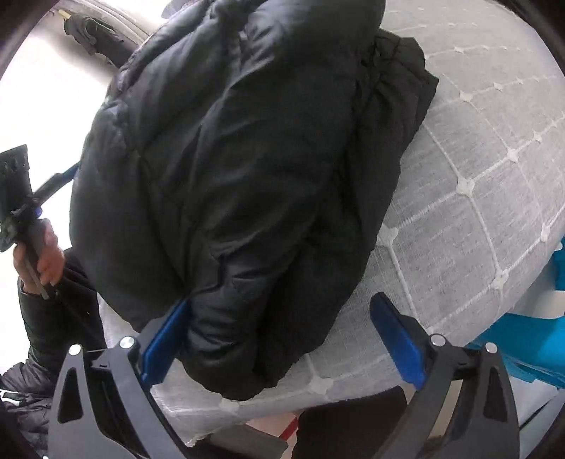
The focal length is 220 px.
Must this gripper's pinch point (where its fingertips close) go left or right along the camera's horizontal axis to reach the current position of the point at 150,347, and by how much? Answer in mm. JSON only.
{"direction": "left", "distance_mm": 51}

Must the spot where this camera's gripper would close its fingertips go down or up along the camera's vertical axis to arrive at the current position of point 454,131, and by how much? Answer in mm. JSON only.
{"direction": "up", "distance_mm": 127}

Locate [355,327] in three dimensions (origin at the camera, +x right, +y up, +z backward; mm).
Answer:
(48, -64, -135)

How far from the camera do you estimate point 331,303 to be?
111 mm

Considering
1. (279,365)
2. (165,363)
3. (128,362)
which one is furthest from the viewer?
(279,365)

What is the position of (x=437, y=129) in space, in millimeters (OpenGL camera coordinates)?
(132, 90, -138)

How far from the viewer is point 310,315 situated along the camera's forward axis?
0.110m

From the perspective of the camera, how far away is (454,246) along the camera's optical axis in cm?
12.3

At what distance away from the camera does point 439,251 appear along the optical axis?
0.127 meters

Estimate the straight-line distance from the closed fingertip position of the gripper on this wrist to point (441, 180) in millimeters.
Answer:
143

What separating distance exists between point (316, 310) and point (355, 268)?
0.031 meters

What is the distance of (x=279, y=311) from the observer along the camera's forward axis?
11.0cm

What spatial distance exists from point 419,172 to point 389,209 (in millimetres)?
40

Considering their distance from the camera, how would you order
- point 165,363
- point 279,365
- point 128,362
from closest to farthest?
point 128,362 < point 165,363 < point 279,365

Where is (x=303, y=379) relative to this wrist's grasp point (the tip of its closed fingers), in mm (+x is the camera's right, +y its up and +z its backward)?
(13, -73, -8)

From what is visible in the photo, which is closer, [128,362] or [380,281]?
[128,362]

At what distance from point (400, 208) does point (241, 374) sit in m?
0.147

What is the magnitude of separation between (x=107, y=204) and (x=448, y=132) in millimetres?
255

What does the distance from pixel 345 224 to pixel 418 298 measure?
0.262 feet

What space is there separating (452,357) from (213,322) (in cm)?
9.7

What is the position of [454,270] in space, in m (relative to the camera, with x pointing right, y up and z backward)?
(0.120, -0.026, -0.119)

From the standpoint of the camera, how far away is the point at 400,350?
0.074 meters

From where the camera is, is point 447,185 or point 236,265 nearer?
point 236,265

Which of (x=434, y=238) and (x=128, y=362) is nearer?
(x=128, y=362)

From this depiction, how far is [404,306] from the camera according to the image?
0.127m

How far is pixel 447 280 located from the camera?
12.0cm

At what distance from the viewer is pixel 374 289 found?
13.7 cm
